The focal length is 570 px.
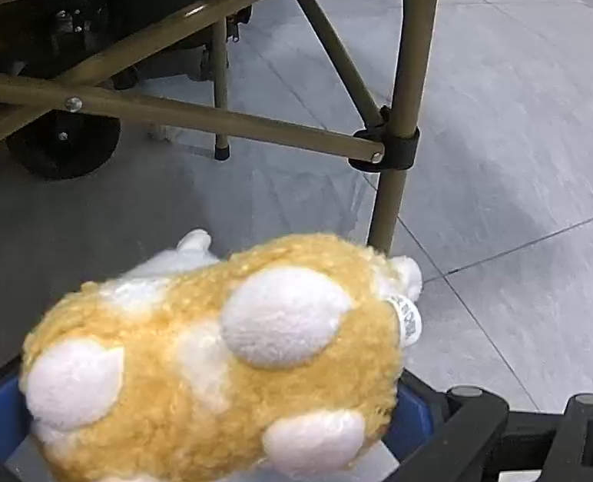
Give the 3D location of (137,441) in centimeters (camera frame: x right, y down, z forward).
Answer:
(-2.9, 3.9, 10.2)

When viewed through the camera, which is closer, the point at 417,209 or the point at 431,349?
the point at 431,349

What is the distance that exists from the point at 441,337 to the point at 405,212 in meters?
0.219

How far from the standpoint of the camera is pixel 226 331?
0.104m

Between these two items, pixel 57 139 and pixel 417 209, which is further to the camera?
pixel 417 209

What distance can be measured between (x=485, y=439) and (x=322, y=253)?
0.157ft

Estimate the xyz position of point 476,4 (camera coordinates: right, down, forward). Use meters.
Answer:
(0.536, -0.661, 1.483)

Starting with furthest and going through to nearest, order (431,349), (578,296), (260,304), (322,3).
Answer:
(322,3) > (578,296) > (431,349) > (260,304)

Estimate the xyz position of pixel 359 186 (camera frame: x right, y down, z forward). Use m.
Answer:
(0.094, -0.080, 0.845)

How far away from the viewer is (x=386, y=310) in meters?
0.109

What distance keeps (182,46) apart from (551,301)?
2.400 feet

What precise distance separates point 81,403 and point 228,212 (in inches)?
27.02

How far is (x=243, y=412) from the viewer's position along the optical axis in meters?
0.105

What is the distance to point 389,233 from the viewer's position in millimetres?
431

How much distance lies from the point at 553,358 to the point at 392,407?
2.057 ft

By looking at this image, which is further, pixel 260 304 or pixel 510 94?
pixel 510 94

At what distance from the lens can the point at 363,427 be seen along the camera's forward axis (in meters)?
0.106

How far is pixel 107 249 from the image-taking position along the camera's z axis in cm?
70.9

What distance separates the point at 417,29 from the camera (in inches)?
12.49

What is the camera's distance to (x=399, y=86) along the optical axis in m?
0.349

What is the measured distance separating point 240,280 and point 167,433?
3.3cm

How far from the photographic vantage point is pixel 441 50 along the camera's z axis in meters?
1.222

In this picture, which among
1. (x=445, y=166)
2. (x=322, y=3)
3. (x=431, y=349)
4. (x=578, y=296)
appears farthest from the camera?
(x=322, y=3)
